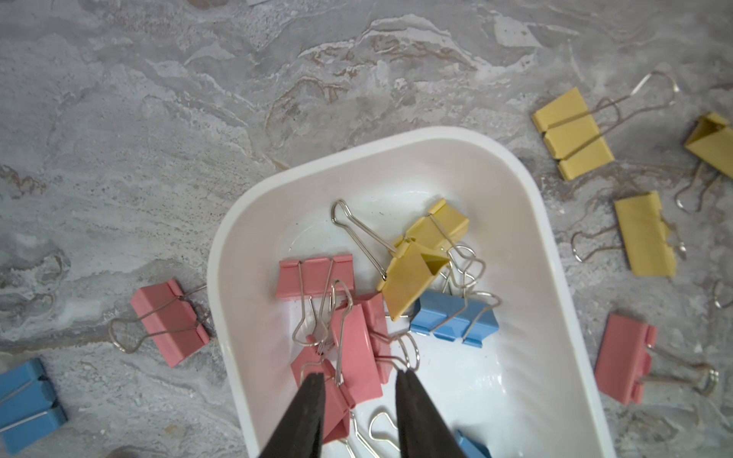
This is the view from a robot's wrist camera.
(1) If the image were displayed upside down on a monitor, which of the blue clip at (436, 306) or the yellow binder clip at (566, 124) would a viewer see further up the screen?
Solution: The blue clip.
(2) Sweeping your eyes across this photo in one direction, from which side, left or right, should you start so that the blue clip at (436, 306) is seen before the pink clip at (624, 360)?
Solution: Left.
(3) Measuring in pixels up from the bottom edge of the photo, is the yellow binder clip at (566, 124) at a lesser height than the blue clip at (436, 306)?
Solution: No.
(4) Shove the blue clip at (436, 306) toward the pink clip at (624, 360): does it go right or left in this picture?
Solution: Right.
